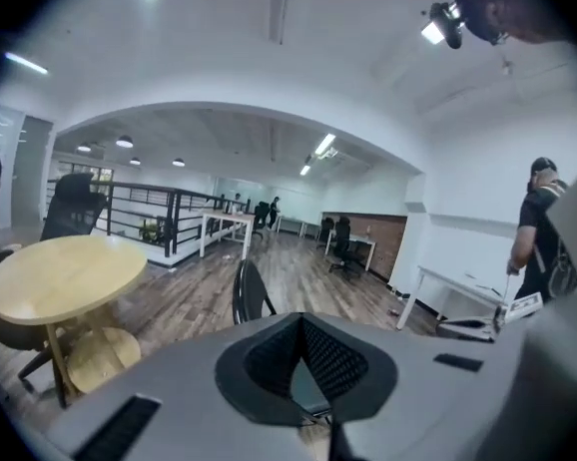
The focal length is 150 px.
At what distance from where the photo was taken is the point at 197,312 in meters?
1.159

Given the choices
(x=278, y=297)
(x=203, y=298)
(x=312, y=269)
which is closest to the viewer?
(x=203, y=298)

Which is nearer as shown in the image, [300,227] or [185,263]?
[185,263]

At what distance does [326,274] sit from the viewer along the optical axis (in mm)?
2793

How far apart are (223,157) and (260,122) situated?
291.0cm

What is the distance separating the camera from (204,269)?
2.028 meters

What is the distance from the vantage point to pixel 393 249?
9.063ft

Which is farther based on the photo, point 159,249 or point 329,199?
point 329,199

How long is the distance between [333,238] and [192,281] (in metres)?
4.403

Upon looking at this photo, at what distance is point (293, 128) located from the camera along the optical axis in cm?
429.3

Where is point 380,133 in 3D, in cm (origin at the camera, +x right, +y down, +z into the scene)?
(137.9, -151.6, 186.1)

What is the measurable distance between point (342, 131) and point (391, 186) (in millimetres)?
2200

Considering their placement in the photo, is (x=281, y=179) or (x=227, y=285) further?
(x=281, y=179)

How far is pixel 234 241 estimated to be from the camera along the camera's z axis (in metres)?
3.945

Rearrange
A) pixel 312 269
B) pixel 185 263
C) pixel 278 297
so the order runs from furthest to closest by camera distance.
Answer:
pixel 312 269
pixel 185 263
pixel 278 297

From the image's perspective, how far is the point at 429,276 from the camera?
1.128m

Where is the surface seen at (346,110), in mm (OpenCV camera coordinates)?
(812, -1761, 1782)

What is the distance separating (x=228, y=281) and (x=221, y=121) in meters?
5.202

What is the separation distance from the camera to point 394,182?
3042 millimetres

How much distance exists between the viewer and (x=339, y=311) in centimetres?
159.6

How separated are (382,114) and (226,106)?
235.7 cm

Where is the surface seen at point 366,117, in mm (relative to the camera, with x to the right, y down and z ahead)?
(1142, -1729, 1814)

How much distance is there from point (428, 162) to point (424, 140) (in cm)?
43.2
